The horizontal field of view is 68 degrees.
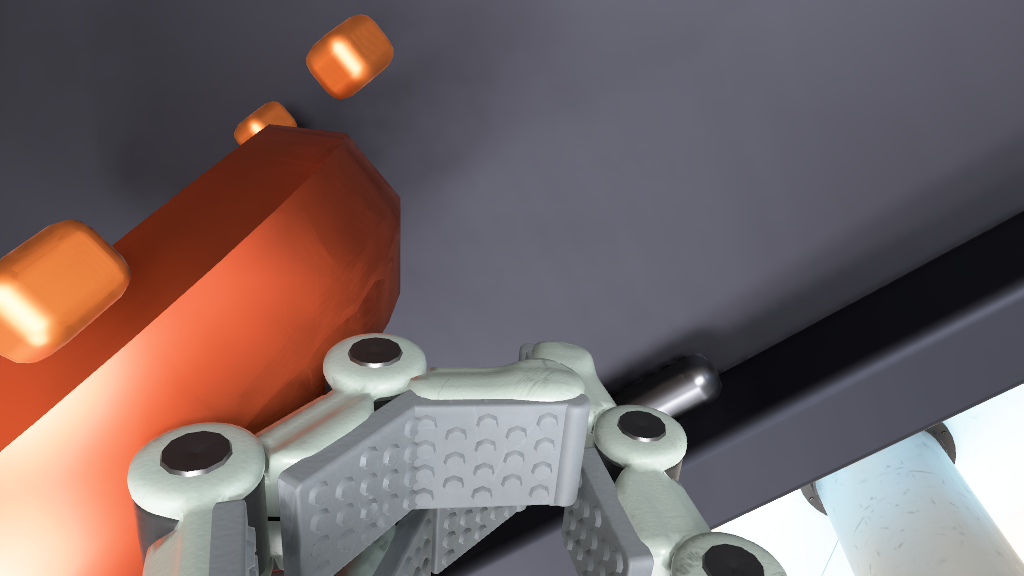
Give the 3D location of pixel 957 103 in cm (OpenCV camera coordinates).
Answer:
(11.3, -4.7, 19.4)

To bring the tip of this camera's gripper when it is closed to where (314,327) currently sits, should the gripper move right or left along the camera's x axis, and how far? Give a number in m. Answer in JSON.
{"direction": "left", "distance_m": 0.029}

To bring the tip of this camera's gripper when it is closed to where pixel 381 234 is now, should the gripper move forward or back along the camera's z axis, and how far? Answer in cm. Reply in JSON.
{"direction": "back", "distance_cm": 1.8}

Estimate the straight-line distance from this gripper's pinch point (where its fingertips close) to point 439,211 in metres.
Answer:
0.085

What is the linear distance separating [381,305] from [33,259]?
60 millimetres

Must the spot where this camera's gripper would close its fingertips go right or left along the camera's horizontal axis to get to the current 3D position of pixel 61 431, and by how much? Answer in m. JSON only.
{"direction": "left", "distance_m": 0.054}

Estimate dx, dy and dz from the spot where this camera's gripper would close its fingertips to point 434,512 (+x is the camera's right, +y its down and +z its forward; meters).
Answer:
(-0.014, 0.016, -0.018)

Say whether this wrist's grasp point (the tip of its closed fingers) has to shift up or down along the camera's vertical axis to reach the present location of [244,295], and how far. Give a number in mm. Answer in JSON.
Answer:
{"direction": "up", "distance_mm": 20}

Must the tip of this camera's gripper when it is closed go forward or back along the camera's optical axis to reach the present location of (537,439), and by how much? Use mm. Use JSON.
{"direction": "back", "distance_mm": 37}

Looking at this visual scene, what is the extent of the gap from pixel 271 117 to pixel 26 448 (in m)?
0.114

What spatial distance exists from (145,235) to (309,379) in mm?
29

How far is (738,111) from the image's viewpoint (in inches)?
7.79

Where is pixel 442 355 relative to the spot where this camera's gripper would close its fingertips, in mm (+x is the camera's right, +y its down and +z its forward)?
(-22, 0, 92)

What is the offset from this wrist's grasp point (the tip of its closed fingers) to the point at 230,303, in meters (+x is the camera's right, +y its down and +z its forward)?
(-0.038, -0.019, -0.044)

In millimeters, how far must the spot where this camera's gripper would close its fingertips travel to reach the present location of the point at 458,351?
93

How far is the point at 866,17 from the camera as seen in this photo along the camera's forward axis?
18.6cm

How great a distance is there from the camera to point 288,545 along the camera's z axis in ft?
0.300

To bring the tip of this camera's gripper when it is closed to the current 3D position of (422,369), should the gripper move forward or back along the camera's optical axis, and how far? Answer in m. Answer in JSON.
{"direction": "back", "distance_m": 0.034}

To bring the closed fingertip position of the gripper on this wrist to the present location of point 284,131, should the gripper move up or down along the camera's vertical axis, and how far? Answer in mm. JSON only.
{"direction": "up", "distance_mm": 49}

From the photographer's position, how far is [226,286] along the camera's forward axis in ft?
0.329
